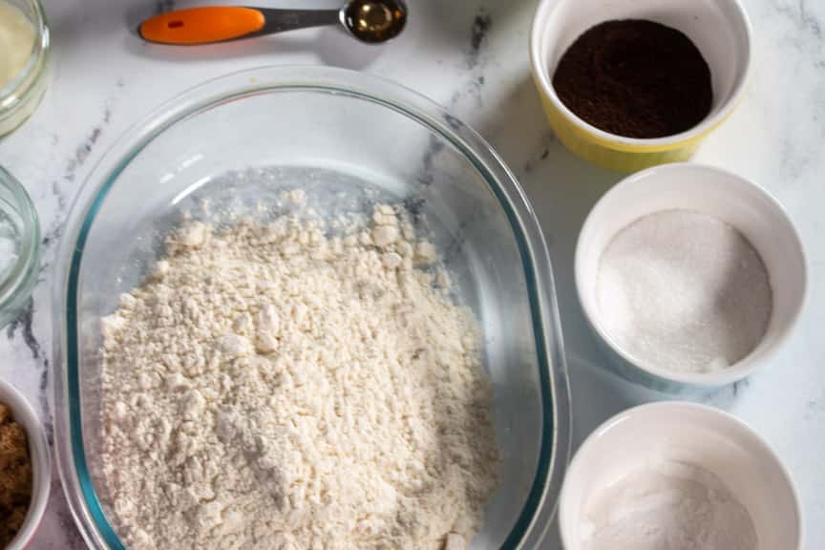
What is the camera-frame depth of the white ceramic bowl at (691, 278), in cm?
65.1
